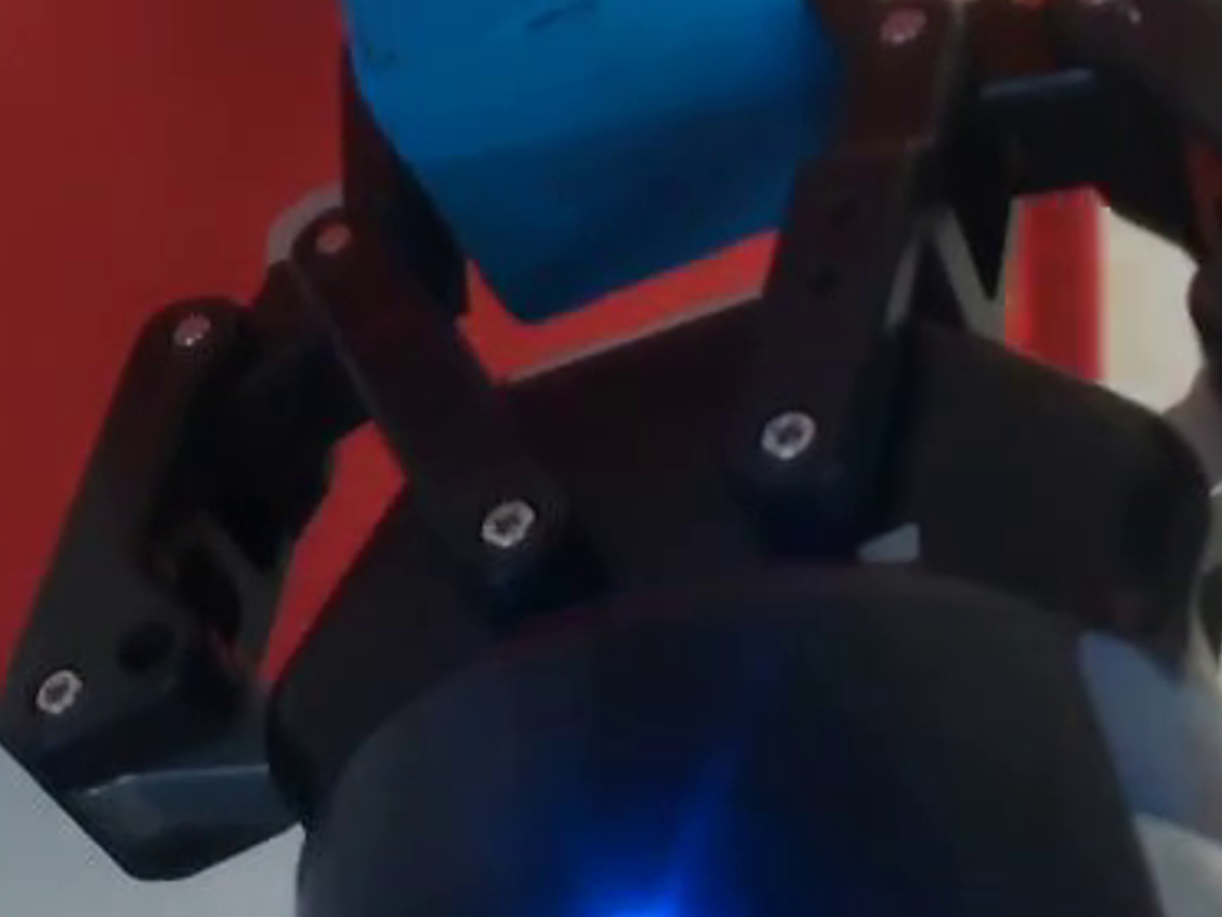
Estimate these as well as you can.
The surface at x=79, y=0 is 0 mm above the table.
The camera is 326 mm above the table.
